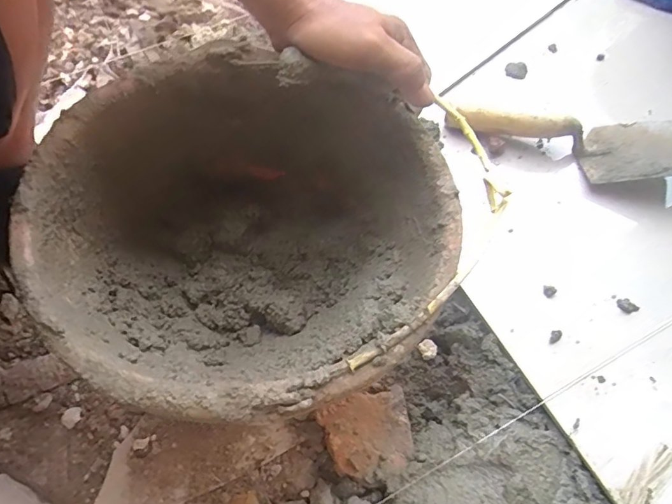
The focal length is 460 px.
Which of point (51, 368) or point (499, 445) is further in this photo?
point (51, 368)

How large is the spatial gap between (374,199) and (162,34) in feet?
1.63

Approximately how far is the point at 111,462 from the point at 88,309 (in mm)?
184

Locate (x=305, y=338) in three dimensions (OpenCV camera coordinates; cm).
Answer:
(-2.5, 7.2, 38.1)

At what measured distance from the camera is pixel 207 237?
0.43 m

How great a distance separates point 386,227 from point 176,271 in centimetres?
19.6

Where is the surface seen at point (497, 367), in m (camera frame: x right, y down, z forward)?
(0.148, 0.107, 0.418)

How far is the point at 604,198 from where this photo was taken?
51.5 cm

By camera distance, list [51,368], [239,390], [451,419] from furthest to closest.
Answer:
1. [51,368]
2. [451,419]
3. [239,390]

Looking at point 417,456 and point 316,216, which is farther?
point 316,216

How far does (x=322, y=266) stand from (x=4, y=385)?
328mm

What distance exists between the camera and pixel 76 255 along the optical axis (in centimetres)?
34.0

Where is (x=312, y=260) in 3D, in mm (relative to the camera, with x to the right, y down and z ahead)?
(-23, 9, 449)

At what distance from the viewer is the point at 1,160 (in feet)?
1.33

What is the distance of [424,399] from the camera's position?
0.45 meters

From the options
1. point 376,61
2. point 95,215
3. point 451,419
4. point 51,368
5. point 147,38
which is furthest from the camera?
point 147,38

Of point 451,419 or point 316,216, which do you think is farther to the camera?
point 316,216

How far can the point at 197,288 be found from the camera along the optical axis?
0.41 m

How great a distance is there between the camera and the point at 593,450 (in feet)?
1.24

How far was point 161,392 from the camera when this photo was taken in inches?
10.65

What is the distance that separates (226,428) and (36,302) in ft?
0.71

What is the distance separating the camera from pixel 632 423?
389 millimetres

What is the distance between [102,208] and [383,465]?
1.025ft
